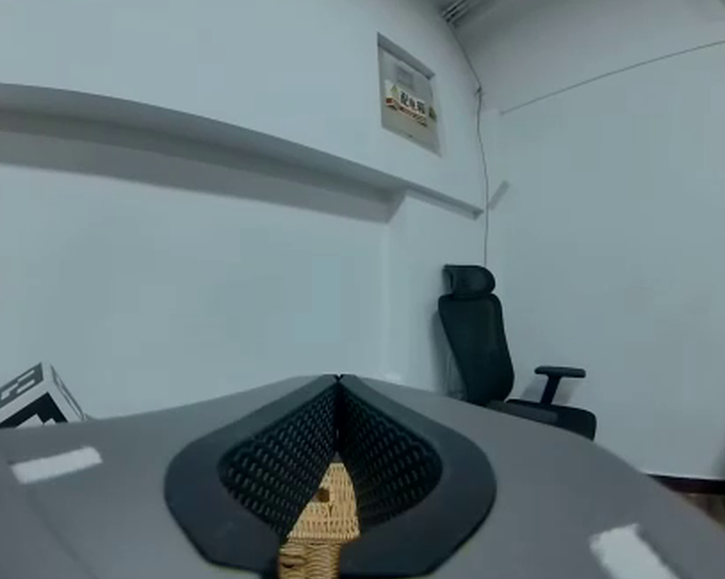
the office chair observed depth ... 1.177 m
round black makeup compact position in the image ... Round black makeup compact not found
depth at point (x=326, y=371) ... 0.982 m
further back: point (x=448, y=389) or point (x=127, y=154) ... Point (x=448, y=389)
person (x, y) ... Not found
